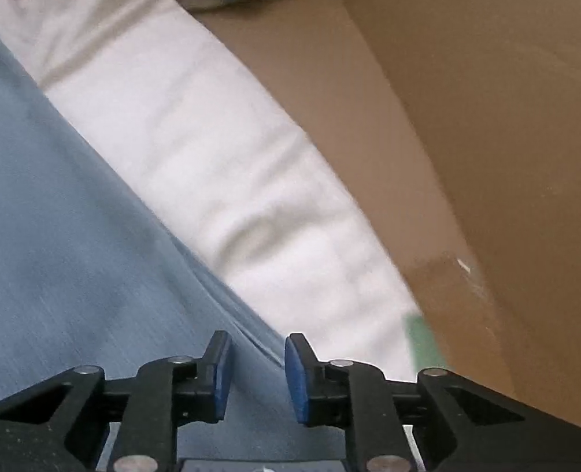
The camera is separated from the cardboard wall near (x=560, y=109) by 16.5 centimeters.
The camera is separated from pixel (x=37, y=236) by 17.2 centimeters.
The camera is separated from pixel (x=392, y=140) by 27.3 centimeters.
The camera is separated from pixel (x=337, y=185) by 21.9 centimeters.
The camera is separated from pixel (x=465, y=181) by 24.2 centimeters.
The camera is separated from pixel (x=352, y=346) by 18.6 centimeters.
